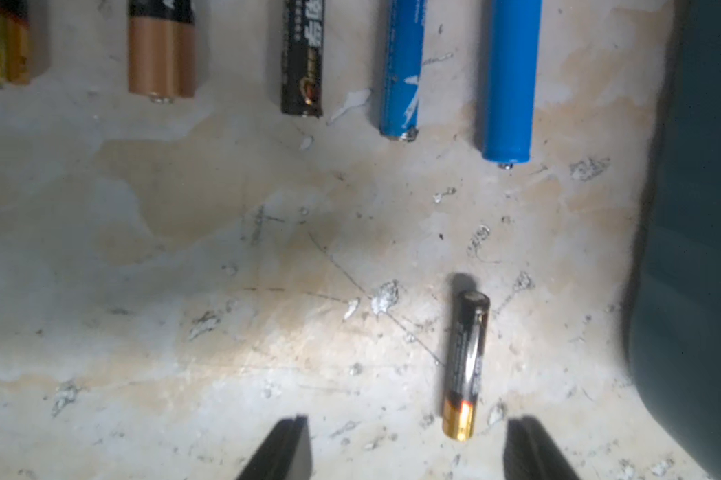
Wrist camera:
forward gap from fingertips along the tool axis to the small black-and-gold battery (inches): 1.5
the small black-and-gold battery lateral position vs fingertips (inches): right: 0.5
